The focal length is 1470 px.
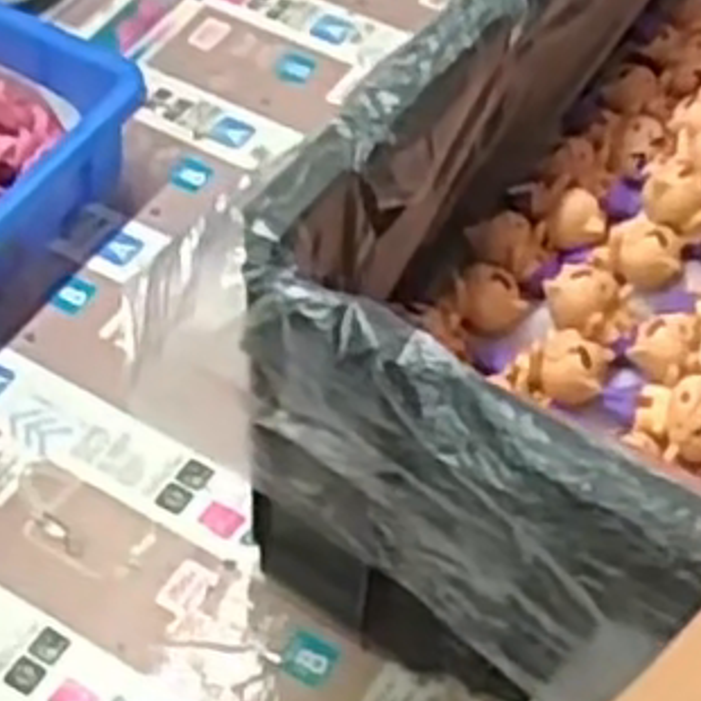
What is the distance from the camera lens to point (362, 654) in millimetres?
558

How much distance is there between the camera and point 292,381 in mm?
457

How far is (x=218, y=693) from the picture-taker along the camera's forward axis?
21.42 inches

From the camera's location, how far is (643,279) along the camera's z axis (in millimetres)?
581

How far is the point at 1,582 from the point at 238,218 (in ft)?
0.674

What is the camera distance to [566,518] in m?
0.407

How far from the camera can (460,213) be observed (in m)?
0.592

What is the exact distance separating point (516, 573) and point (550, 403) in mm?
124

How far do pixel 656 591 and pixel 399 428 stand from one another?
0.281 ft

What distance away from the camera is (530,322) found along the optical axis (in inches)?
22.58

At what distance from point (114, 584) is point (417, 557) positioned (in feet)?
0.500

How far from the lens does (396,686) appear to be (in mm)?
551

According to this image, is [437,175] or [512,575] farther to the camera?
[437,175]

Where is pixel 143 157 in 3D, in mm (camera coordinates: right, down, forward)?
(-103, -97, 725)

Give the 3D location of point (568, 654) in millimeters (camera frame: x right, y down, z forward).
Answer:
(65, 92, 454)

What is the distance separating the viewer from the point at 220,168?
73.5 centimetres

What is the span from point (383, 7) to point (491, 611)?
45.0 cm

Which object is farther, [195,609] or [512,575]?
[195,609]

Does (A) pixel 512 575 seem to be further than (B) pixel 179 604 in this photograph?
No

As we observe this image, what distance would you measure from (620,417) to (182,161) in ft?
0.948

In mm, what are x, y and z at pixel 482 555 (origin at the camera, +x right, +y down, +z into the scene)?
(39, 62, 450)
